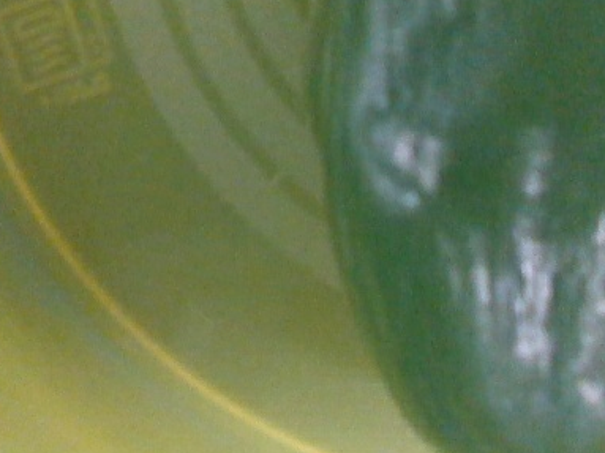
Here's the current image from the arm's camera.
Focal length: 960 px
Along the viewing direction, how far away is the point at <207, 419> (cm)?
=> Depth: 11.1 cm.
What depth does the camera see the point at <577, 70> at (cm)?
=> The camera is 7.1 cm from the point at <577, 70>.
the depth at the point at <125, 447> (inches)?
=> The point at <125, 447> sits about 4.1 in away.
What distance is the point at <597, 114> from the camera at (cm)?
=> 7.1 cm.
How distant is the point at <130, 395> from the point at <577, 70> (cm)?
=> My estimate is 6.2 cm.
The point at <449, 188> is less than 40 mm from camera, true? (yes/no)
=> No
